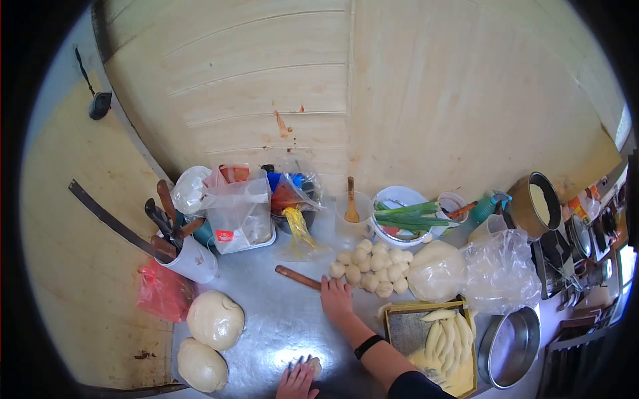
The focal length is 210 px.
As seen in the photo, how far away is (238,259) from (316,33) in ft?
2.231

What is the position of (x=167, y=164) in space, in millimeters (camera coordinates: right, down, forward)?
(-637, -145, 606)

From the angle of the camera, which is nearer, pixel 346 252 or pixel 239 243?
pixel 239 243

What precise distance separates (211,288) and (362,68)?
0.756 meters

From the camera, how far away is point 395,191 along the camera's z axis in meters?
0.670

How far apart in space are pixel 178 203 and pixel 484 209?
108.7 cm

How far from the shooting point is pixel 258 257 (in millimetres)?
626

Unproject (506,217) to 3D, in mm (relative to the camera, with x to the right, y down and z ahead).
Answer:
(705, 64, 589)

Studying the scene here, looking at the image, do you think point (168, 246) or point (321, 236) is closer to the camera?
point (168, 246)

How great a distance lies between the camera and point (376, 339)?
38.0 cm

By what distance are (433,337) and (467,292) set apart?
17.5cm

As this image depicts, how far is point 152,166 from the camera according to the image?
45.3 cm

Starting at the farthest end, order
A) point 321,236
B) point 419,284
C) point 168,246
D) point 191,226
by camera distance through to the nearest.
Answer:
1. point 321,236
2. point 419,284
3. point 191,226
4. point 168,246

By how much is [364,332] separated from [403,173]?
475 millimetres

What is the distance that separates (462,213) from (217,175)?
0.798 m

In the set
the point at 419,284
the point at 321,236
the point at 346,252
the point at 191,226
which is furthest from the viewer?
the point at 321,236

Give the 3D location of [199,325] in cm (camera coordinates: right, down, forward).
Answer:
(-39.5, 37.5, 43.8)

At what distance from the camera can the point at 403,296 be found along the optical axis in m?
0.566

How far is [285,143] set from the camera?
537 mm

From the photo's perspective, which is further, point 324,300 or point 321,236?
point 321,236

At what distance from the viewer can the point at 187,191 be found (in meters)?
0.496

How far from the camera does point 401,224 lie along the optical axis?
612 millimetres

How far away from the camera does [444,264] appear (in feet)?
1.605
